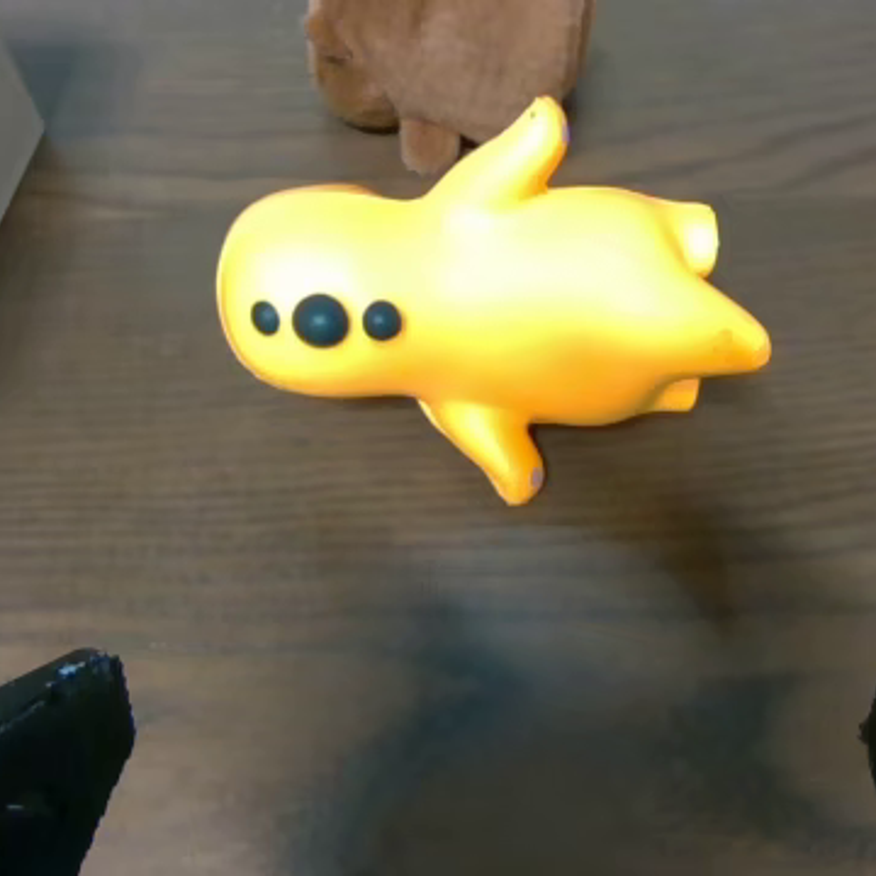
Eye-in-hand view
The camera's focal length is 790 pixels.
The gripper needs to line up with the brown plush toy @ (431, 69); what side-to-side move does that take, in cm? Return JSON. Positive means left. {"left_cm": 2.2}
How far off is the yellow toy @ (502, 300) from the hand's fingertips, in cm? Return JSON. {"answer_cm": 11.7}
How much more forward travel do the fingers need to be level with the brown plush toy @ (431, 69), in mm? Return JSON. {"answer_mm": 226}
